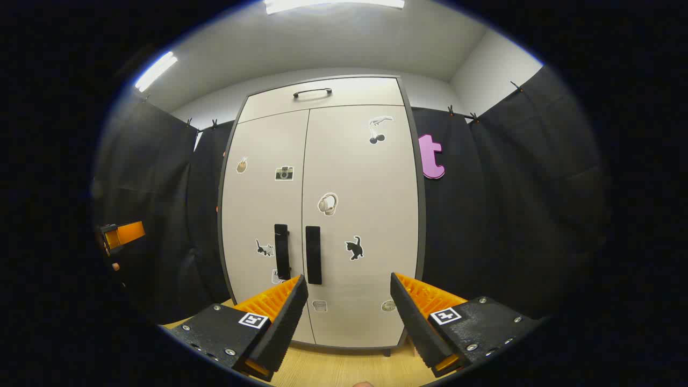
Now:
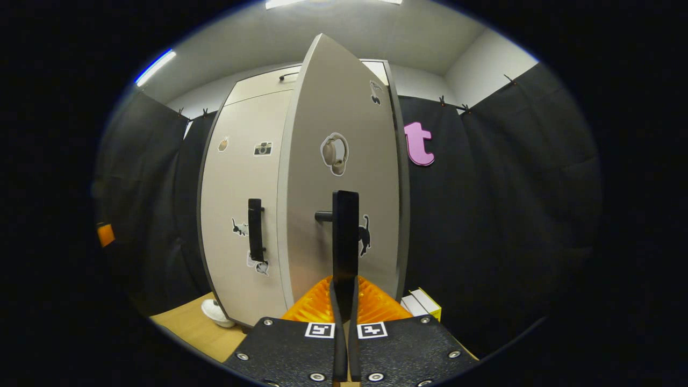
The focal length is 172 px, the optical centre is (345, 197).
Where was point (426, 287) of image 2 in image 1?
hidden
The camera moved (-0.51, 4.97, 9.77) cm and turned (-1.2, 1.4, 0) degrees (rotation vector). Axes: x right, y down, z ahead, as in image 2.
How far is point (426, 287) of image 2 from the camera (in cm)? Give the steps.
In image 1: hidden, so can't triangulate
Depth ≈ 59.8 cm
